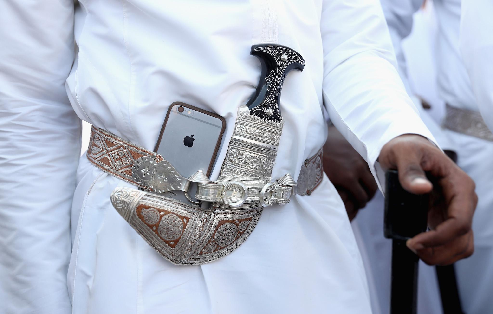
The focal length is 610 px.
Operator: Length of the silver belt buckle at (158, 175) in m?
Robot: approximately 0.076 metres
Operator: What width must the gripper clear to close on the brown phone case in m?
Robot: approximately 0.081 metres
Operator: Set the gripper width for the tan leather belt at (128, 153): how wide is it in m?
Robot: approximately 0.045 metres
